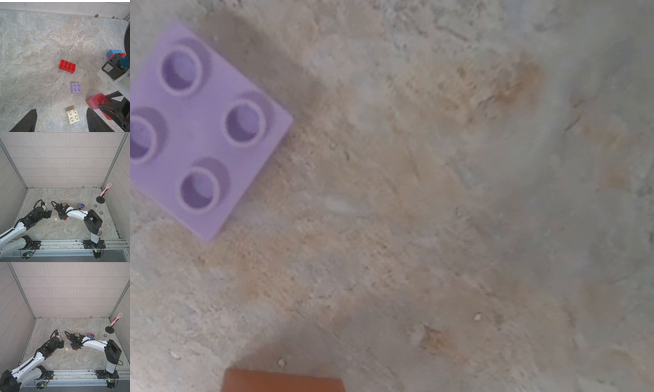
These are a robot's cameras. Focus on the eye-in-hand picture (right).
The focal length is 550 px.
Q1. In three-dimensional space, how far apart are the spot at (512, 381) and the lilac brick located at (193, 128)? (Unit: inches) Just the number.
A1. 4.0

Q2. What's the z-distance of the spot at (512, 381) from the camera? (Unit: inches) Just the number.
A2. 6.0

Q3. The lilac brick located at (193, 128) — depth? (Unit: inches) Just the number.
A3. 4.5

Q4. Estimate how far from the lens the spot at (551, 333) is. (Unit: inches) Just the number.
A4. 6.0

Q5. Straight-line distance, the spot at (551, 333) to the spot at (643, 210)? (Unit: inches) Just the number.
A5. 1.5

Q6. distance from camera to the spot at (490, 271)? (Unit: inches) Just the number.
A6. 5.9

Q7. Between the spot at (490, 271) and the spot at (315, 101), what's the distance? (Unit: inches) Just the number.
A7. 2.4

Q8. Can you tell if the spot at (274, 333) is closer to the camera than the spot at (643, 210)?
A8. Yes.

